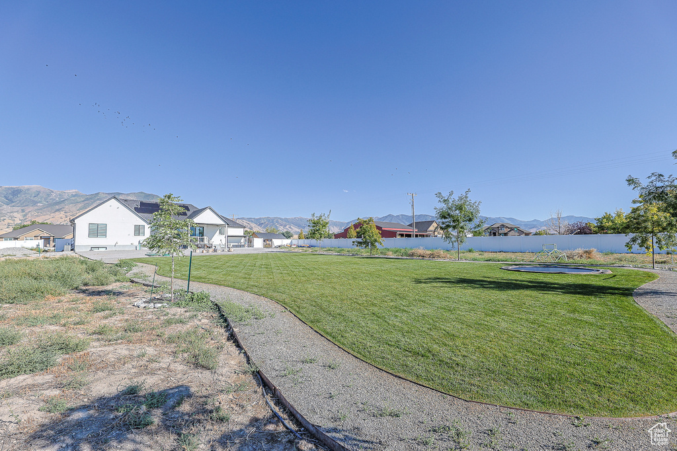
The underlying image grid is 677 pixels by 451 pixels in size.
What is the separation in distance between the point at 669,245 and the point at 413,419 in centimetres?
1982

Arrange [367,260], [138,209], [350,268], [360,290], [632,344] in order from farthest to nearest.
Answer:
[138,209], [367,260], [350,268], [360,290], [632,344]

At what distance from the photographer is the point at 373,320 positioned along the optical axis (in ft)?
19.6

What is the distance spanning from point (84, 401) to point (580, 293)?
11.1 meters

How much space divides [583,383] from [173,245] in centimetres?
897

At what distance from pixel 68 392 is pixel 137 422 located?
4.34ft

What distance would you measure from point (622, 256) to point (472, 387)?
25.4m

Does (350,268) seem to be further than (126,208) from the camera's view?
No

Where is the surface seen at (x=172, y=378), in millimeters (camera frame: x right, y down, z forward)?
(-2178, 2013, 3686)

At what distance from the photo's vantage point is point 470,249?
98.2ft

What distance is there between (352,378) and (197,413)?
5.80 ft

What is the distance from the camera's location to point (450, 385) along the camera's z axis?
3.29 metres

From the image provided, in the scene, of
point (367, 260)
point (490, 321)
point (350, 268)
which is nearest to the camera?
point (490, 321)

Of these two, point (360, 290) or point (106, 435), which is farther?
point (360, 290)

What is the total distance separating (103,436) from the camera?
2566 millimetres

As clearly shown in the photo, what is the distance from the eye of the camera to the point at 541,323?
18.0ft

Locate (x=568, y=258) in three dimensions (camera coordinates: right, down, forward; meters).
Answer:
(15.74, 2.24, 19.20)

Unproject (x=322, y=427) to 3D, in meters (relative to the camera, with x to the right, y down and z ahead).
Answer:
(-0.15, 1.88, 2.61)

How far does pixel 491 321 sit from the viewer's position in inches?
225

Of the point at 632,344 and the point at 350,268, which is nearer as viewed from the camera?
the point at 632,344

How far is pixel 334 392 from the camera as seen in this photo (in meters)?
3.22

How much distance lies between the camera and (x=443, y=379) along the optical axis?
3.45 metres

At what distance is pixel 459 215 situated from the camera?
2103 cm
